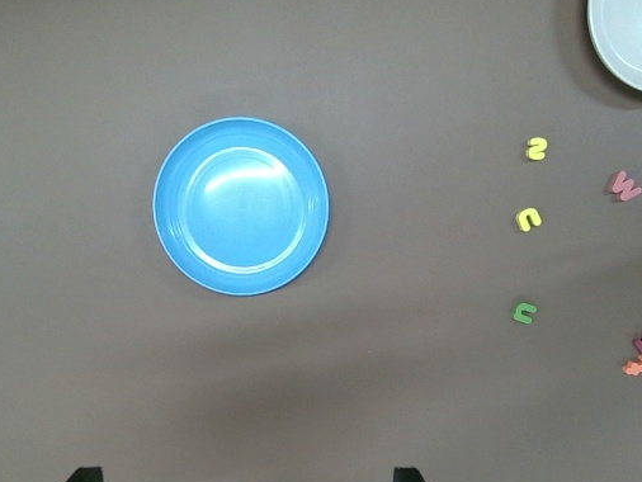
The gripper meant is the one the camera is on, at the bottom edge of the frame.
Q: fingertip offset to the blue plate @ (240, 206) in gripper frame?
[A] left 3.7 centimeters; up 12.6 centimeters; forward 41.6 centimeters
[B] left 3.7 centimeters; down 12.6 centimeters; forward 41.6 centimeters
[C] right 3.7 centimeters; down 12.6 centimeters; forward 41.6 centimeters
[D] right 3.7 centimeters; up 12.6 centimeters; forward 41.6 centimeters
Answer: [A] left 3.7 centimeters; up 12.6 centimeters; forward 41.6 centimeters
